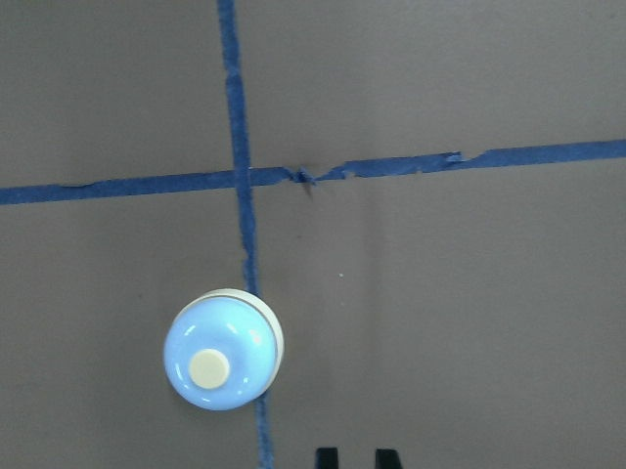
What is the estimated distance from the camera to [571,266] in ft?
0.83

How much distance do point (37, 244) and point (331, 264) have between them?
0.17m

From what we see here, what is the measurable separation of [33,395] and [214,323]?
13.5 cm

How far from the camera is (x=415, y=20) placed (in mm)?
251

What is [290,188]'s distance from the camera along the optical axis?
258 mm

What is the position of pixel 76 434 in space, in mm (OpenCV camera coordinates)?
(-142, 120, 269)

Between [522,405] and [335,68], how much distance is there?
8.65 inches

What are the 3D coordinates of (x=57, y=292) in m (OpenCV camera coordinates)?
(-0.152, 0.035, 0.266)

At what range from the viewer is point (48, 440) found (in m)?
0.27

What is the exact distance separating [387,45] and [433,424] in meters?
0.22

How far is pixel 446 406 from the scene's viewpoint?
0.854 feet

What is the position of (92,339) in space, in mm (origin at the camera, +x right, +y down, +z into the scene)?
(-131, 63, 267)

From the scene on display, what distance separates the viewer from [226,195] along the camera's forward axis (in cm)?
26.0

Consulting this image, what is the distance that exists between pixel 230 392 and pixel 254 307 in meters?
0.04

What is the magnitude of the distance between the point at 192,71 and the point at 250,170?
0.07 metres

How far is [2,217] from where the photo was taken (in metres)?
0.27

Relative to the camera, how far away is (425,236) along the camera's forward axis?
0.26 m

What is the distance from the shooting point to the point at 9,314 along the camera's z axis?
0.27 m
